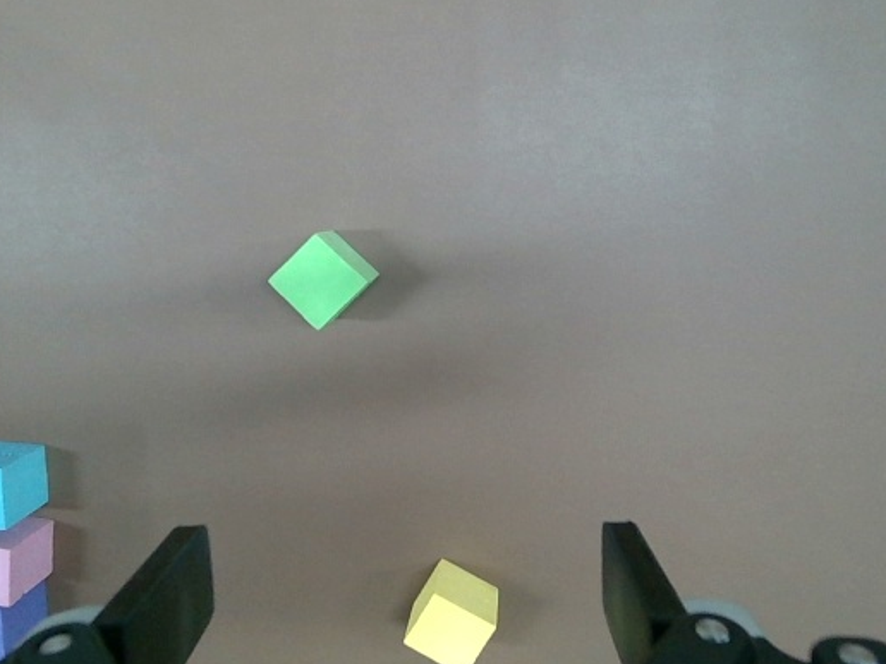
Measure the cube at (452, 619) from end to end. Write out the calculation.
True size ≈ 8.0 cm
Edge pixels: (431, 657), (477, 577)
Size in pixels = sqrt((477 - 431)^2 + (657 - 577)^2) = 92 px
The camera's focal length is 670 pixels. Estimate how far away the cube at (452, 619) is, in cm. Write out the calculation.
Depth = focal length * true size / size in pixels = 670 * 8.0 / 92 = 58.3 cm
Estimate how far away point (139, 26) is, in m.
0.590
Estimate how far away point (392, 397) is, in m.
0.621
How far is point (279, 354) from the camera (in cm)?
62.4
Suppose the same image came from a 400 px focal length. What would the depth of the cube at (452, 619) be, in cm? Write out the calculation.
Depth = focal length * true size / size in pixels = 400 * 8.0 / 92 = 34.8 cm
